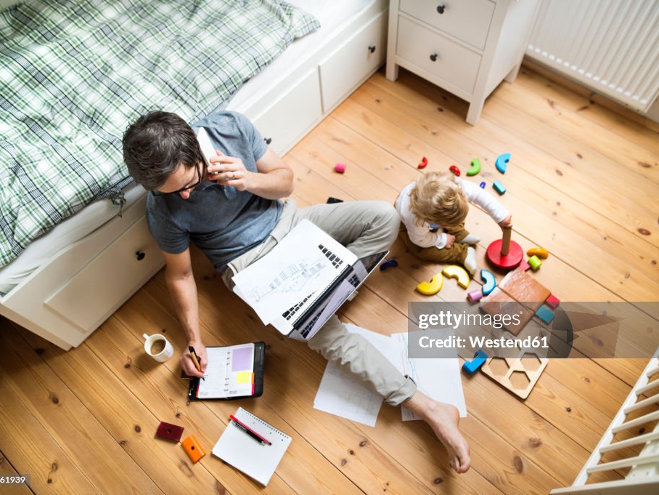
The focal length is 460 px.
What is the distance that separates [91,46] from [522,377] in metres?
1.77

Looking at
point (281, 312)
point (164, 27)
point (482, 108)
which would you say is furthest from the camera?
point (482, 108)

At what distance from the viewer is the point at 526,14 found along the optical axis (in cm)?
174

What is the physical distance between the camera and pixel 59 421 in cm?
152

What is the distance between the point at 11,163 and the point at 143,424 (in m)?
0.87

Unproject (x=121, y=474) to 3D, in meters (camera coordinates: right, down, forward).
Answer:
(-0.64, 0.69, 1.43)

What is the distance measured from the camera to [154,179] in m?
1.13

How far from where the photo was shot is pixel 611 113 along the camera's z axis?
1998mm

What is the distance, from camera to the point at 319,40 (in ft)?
5.78

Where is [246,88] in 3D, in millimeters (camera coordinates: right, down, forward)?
(-287, -549, 1602)

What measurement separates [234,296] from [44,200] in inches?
26.5

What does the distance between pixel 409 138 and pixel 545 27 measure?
2.32 feet

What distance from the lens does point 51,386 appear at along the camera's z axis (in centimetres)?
158

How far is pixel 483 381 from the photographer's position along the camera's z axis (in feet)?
4.90

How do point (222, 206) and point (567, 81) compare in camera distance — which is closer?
point (222, 206)

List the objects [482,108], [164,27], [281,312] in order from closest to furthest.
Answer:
[281,312]
[164,27]
[482,108]

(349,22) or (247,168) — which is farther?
(349,22)

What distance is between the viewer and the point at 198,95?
1.49 meters

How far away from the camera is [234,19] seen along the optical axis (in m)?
1.63

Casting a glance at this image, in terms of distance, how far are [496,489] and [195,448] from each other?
0.91 m

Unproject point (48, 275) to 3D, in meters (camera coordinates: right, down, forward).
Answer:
(-0.80, 0.08, 1.33)

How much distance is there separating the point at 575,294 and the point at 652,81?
890 millimetres
